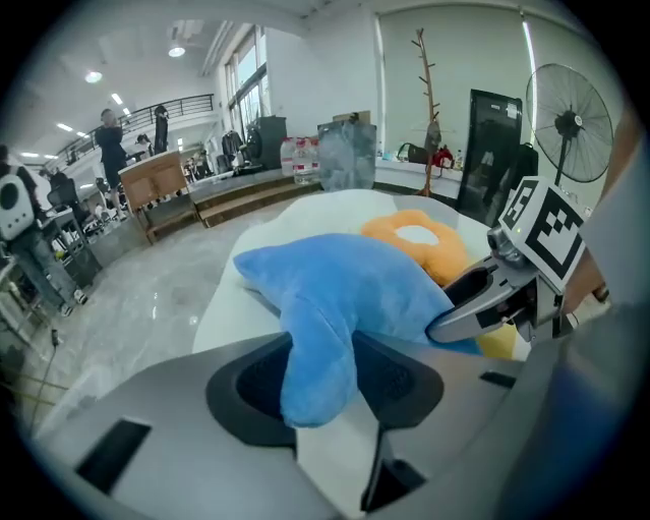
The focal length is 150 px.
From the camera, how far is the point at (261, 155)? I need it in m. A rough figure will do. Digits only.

2.1

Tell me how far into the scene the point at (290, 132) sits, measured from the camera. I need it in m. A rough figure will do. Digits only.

2.5

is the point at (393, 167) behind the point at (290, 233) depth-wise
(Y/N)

Y

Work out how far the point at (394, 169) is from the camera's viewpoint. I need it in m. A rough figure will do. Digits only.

1.7

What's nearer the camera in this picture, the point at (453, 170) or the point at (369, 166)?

point at (453, 170)

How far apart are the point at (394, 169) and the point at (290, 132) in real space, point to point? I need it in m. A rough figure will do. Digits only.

2.2

